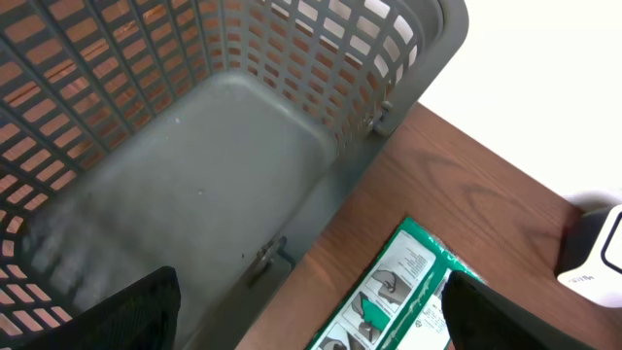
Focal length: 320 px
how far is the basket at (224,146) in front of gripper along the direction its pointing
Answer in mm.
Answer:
For the fingertips to be even with the basket at (224,146), the arm must advance 360 mm.
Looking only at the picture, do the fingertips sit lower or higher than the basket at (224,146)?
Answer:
In the picture, the fingertips appear lower than the basket at (224,146).
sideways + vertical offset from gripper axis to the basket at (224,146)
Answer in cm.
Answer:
To center the basket at (224,146) on the tool axis, the gripper moves 13.1 cm to the left and 9.2 cm down.
